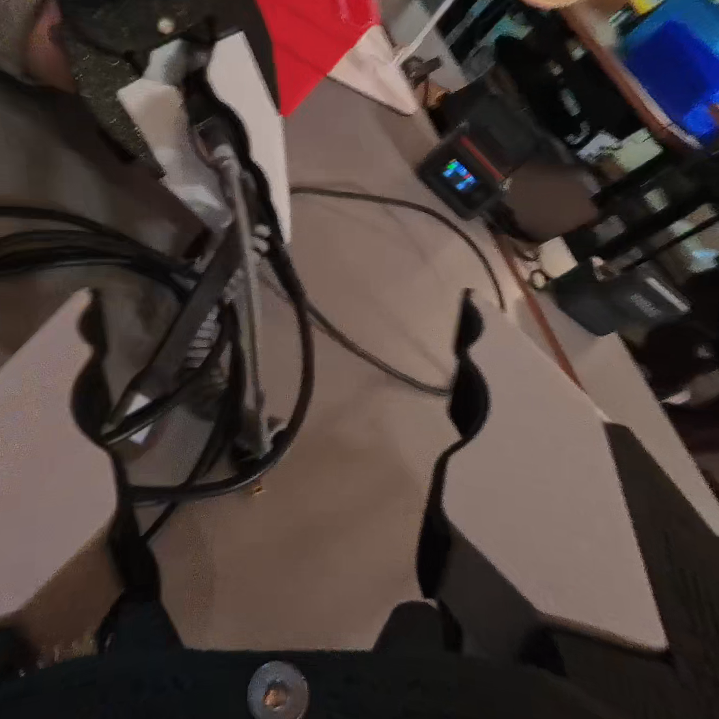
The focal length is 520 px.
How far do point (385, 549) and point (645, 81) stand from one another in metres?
1.96

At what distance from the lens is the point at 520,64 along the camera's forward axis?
2439 millimetres

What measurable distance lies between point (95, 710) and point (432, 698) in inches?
1.25

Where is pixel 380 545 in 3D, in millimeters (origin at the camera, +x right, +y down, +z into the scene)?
(8, 97, 286)

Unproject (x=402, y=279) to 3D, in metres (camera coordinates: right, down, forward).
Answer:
(0.030, -0.065, 0.422)

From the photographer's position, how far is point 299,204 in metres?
0.38

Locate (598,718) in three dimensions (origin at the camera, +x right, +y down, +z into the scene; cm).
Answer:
(2.2, 3.4, 5.6)

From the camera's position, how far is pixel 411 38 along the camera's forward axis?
72.8 cm

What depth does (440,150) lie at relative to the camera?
1.665 feet

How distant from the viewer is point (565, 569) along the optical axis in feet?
0.23

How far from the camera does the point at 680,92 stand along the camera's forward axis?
1.68m

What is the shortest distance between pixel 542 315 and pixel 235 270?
0.42 meters

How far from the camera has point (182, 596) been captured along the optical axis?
0.21 meters

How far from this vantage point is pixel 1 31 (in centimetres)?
21.5

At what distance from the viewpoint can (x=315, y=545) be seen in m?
0.26
